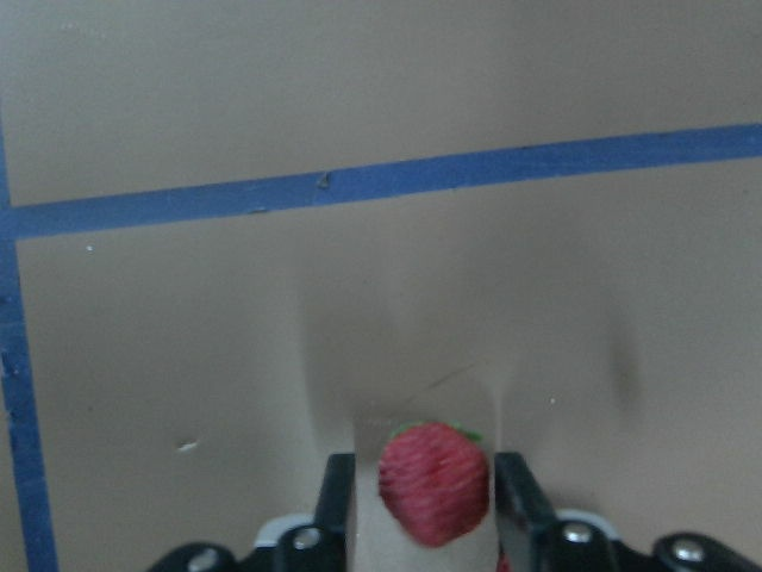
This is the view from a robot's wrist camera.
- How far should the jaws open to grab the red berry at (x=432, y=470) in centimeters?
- 2.9 cm
